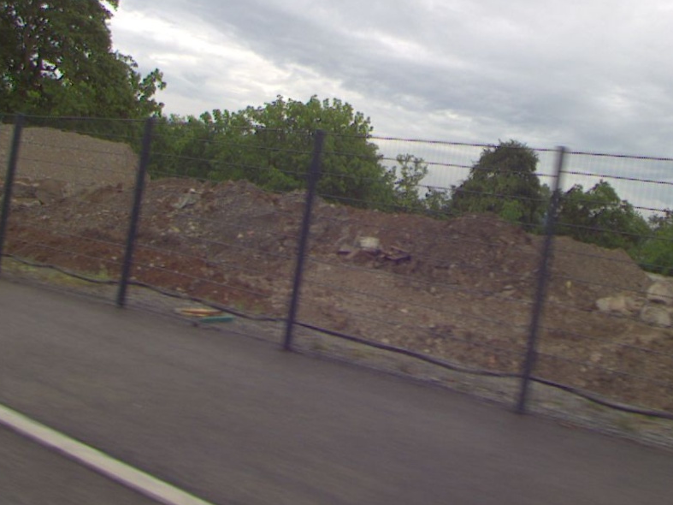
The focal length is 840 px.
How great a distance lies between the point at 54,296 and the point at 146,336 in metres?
2.52

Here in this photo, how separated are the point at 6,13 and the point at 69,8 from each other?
6.27 meters

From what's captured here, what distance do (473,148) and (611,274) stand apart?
20.9 metres

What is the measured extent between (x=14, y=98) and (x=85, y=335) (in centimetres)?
6578

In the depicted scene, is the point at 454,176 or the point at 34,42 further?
the point at 34,42

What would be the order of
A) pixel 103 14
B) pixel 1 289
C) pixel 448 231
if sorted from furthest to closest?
pixel 103 14, pixel 448 231, pixel 1 289

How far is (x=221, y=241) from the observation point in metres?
26.4

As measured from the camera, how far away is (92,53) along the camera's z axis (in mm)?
68804

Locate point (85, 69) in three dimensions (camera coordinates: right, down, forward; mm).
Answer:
(-19611, -13818, 66778)

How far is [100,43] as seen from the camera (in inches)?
2653

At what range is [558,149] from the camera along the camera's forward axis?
6.64m

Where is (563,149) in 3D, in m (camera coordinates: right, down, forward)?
(1.82, -0.79, 6.65)

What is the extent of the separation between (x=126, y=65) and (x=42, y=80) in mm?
6845

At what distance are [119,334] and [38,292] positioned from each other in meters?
2.68

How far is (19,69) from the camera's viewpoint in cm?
7078

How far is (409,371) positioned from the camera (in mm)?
8025

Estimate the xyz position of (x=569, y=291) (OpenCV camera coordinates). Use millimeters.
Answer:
(6179, 987, 22023)

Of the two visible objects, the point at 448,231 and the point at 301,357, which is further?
the point at 448,231

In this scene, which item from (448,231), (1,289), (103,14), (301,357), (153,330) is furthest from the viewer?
(103,14)

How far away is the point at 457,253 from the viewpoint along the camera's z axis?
77.7ft

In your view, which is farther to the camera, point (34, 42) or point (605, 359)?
point (34, 42)

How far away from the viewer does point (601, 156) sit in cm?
638

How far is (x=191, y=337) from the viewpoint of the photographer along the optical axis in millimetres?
8346
